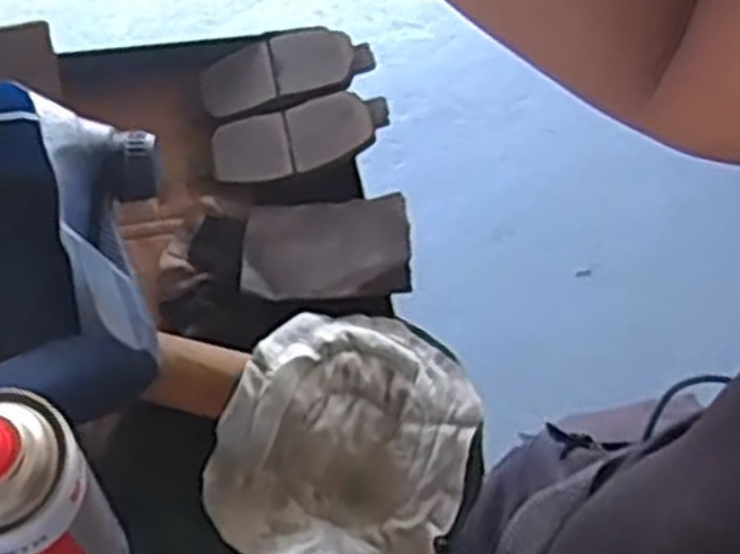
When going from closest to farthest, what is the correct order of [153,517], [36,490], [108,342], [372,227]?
[36,490] < [108,342] < [153,517] < [372,227]

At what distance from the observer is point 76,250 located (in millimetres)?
536

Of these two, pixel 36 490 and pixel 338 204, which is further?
pixel 338 204

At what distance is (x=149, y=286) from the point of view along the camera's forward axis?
659 mm

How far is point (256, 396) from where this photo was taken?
1.974 ft

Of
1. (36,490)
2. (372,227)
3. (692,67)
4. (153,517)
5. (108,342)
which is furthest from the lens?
(372,227)

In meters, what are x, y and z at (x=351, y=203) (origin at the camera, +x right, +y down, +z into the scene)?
(-0.013, -0.051, 0.670)

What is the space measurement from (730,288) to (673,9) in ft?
4.349

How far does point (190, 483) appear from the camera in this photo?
1.997ft

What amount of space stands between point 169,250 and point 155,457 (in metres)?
0.143

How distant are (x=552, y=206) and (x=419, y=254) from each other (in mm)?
229

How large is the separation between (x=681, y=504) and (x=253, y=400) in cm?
29.4

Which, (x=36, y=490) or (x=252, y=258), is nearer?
(x=36, y=490)

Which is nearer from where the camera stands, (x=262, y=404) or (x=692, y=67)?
(x=692, y=67)

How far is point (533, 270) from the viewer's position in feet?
5.332

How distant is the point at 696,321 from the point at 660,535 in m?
1.305

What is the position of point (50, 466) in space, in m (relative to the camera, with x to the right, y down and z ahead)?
(-0.137, 0.080, 0.425)

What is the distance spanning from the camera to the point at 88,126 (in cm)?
60.2

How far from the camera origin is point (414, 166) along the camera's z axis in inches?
64.61

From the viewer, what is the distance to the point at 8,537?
41.7 cm

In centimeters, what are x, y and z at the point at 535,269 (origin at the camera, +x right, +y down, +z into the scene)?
(26.3, -1.8, 162.4)

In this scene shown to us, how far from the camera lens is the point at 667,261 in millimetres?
1615

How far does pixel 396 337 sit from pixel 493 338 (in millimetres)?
993
